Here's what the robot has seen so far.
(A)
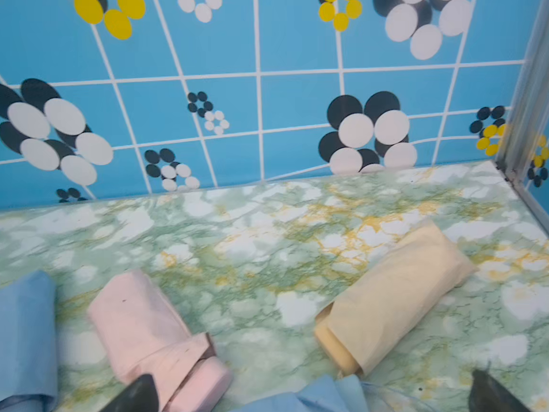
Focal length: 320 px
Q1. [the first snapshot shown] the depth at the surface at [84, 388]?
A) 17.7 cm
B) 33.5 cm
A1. B

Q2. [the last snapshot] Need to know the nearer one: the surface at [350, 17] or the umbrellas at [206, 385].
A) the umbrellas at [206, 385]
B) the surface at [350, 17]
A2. A

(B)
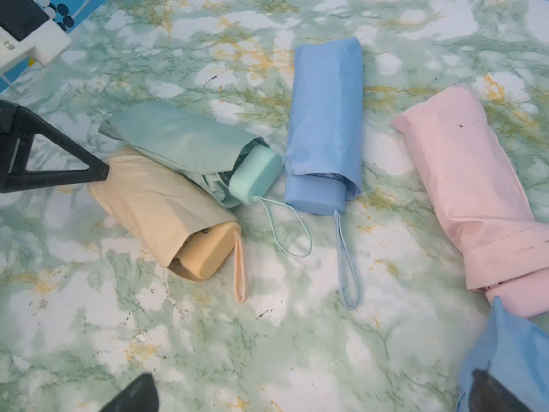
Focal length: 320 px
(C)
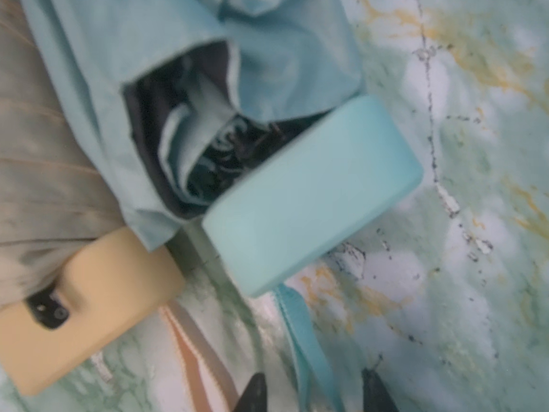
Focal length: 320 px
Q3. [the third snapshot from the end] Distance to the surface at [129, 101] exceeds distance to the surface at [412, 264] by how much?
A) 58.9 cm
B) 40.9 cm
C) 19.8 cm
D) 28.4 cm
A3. C

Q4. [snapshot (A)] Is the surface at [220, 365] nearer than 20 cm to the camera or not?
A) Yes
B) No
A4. B

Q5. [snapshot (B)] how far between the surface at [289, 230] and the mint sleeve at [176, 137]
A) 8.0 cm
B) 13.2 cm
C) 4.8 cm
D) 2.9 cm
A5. B

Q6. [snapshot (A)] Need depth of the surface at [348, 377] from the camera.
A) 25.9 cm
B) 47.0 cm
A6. A

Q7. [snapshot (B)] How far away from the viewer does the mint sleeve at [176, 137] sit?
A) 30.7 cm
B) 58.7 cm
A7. A

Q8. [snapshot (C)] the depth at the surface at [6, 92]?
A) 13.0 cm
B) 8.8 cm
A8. B

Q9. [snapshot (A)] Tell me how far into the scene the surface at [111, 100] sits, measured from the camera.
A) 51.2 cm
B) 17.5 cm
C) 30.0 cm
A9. A

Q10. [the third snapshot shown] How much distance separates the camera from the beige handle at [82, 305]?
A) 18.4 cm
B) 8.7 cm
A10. B

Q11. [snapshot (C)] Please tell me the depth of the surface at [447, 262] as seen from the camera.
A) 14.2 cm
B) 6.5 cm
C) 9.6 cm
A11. C

